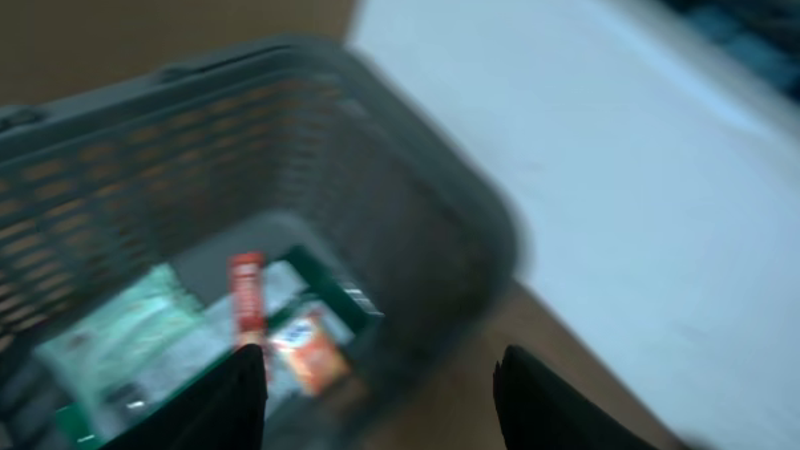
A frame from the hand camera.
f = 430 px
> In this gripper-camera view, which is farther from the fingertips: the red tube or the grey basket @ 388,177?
The red tube.
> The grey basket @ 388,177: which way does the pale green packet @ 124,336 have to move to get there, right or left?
Right.
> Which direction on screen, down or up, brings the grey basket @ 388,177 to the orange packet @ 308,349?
Down.
